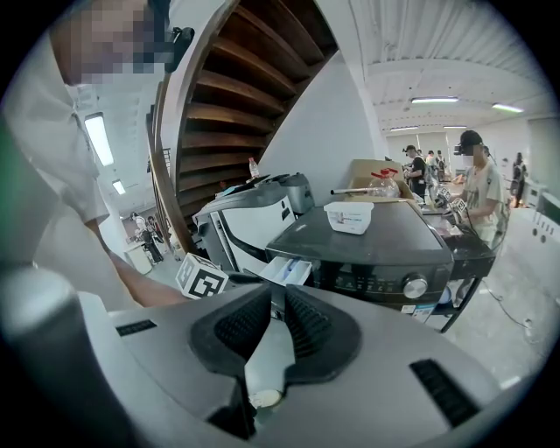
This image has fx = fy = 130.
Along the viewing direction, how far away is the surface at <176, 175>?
It's about 1.072 m away.
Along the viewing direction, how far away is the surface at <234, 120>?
It's about 1.071 m away.
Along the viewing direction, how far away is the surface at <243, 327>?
It's about 0.074 m away.
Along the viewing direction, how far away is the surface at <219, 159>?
It's about 1.430 m away.
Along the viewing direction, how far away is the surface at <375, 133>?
It's about 1.297 m away.
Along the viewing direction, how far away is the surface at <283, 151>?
It's about 1.702 m away.
